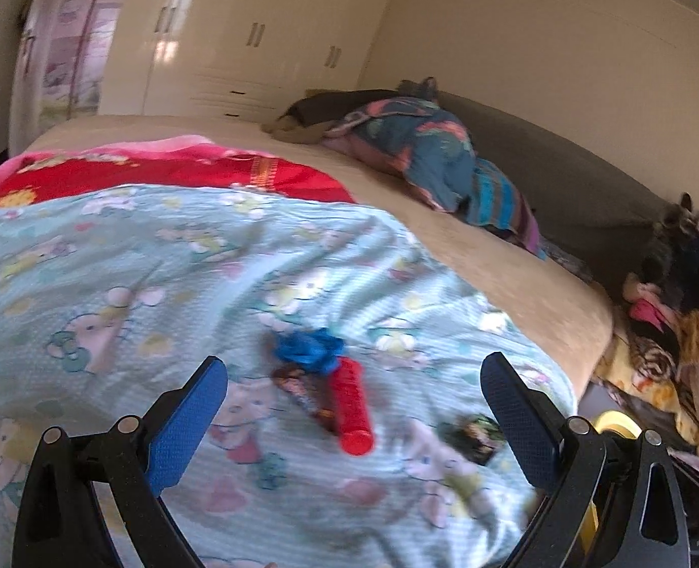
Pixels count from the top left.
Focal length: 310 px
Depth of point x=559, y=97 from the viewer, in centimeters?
The distance between the lens and point x=559, y=97 is 139.2 centimeters.

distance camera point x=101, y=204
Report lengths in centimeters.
The z-distance from the camera to point x=101, y=204 is 35.7 centimeters.

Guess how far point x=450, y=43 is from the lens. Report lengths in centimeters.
Point x=450, y=43 appears at a camera distance of 190.4 centimeters.

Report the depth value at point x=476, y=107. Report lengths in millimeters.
From where the picture was taken, point x=476, y=107 is about 1756 millimeters away.

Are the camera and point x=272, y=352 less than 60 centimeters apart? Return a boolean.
True

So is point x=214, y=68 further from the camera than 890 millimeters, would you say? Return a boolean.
True

